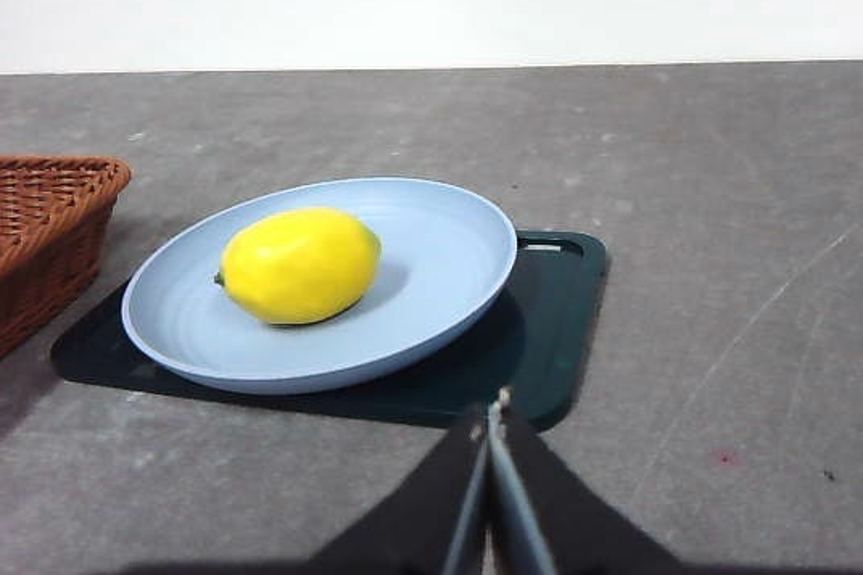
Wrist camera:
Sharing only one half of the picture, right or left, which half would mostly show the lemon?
left

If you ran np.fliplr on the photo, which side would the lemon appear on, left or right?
right

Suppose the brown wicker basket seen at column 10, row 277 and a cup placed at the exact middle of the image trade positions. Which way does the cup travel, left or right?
left

